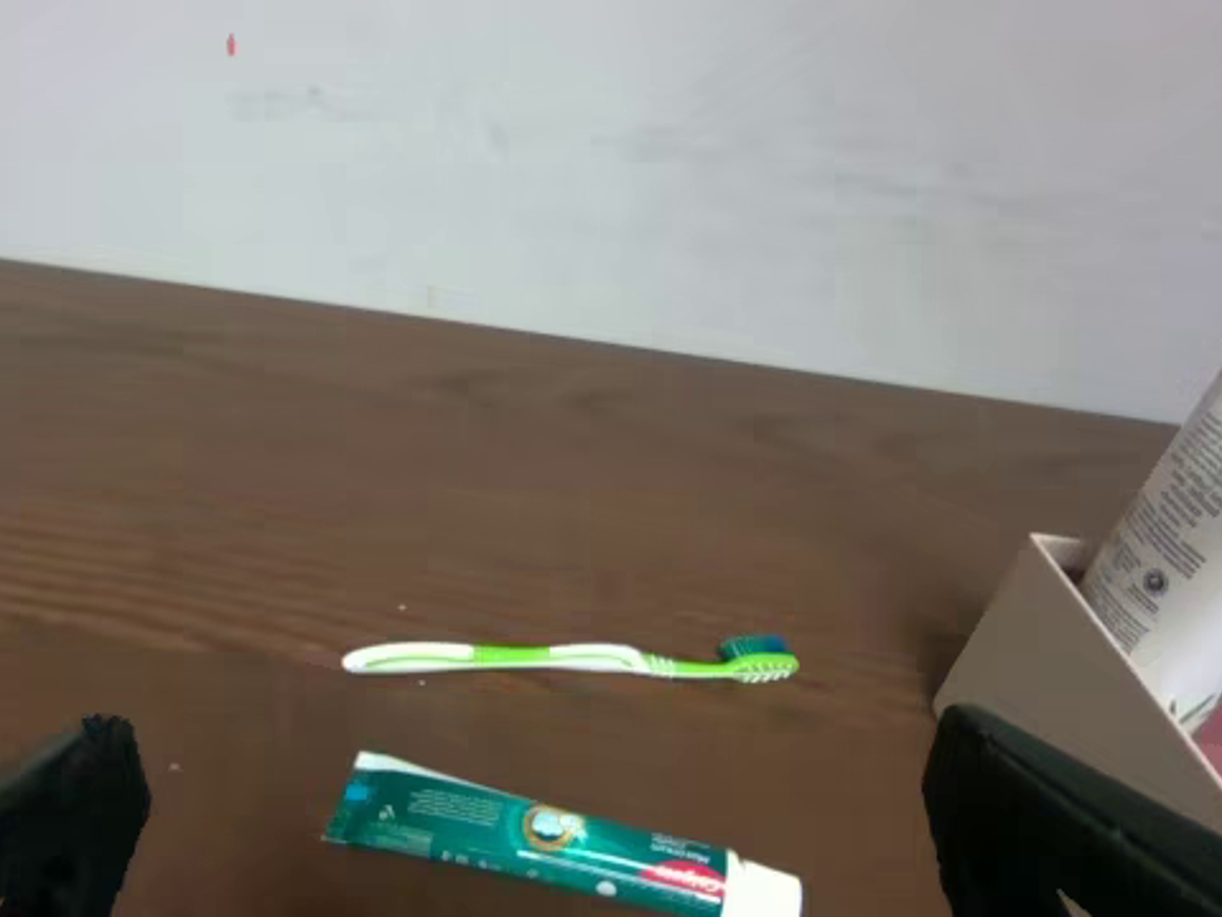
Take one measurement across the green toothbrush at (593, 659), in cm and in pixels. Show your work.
Real size: about 18.8 cm
Edges: (344, 659), (795, 659)
Size in pixels = 795 - 344 = 451 px
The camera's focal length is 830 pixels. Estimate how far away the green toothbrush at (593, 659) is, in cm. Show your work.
Distance from the camera = focal length * real size / size in pixels = 830 * 18.8 / 451 = 34.6 cm
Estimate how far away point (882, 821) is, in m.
0.29
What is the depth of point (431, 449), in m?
0.46
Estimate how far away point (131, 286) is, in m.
0.59
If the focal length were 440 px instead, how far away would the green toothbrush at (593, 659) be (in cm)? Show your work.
Distance from the camera = focal length * real size / size in pixels = 440 * 18.8 / 451 = 18.3 cm
